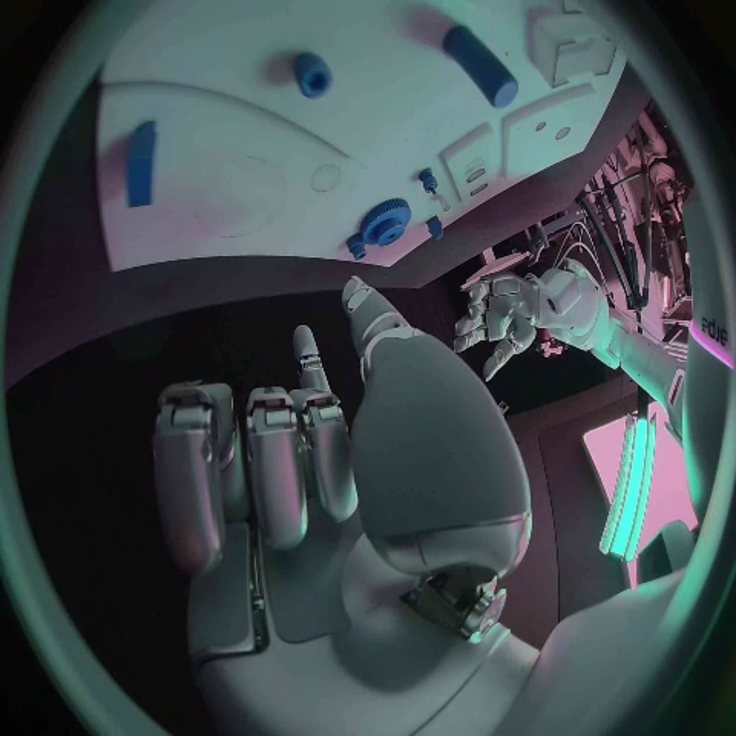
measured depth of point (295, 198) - 5.3 inches.
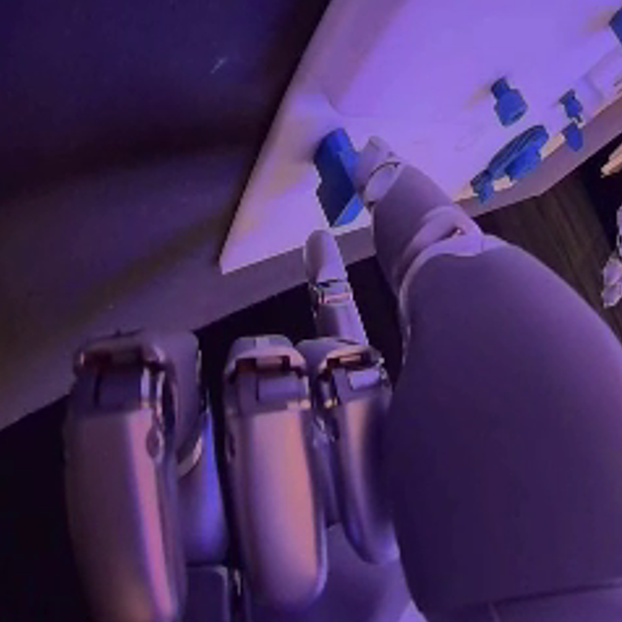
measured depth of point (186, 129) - 3.8 inches.
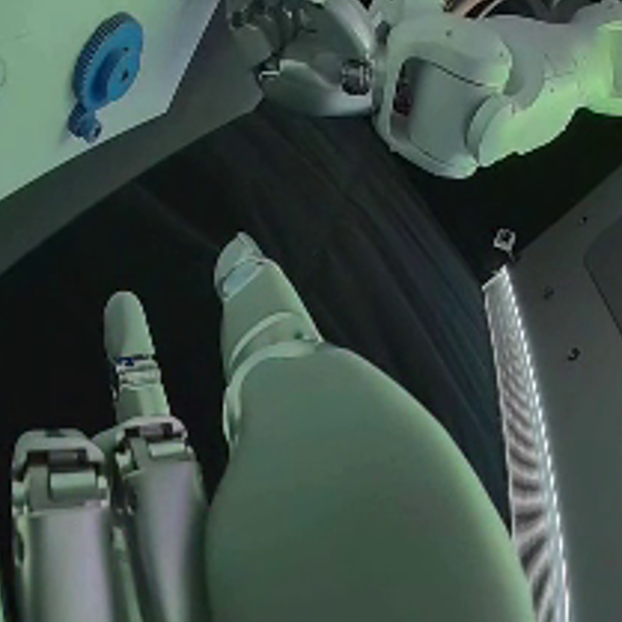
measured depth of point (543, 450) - 69.9 inches.
